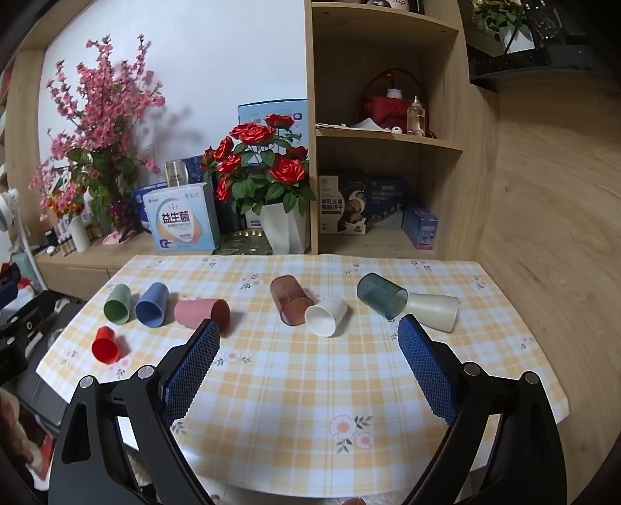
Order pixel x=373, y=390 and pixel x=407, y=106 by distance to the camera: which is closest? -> pixel x=373, y=390
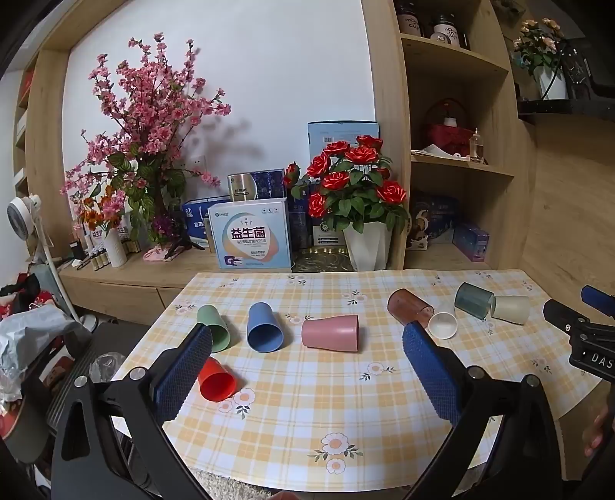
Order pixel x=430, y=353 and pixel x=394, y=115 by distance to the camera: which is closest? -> pixel x=430, y=353
